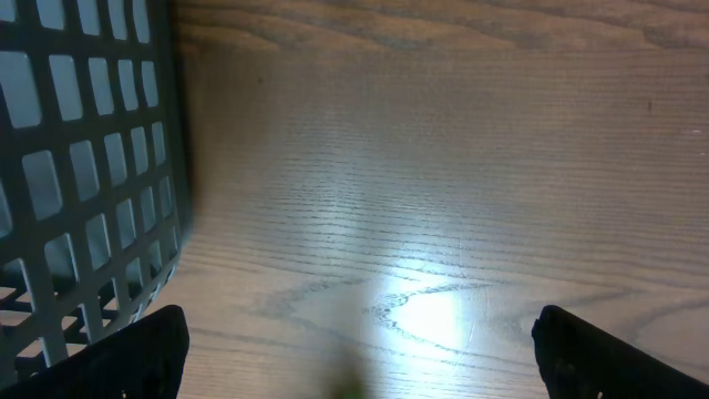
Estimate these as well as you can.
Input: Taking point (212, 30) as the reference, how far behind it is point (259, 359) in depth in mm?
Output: 92 mm
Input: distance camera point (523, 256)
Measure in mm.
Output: 289 mm
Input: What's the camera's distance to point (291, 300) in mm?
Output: 321 mm
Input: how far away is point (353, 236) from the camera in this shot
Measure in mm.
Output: 296 mm
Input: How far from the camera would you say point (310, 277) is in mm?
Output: 311 mm
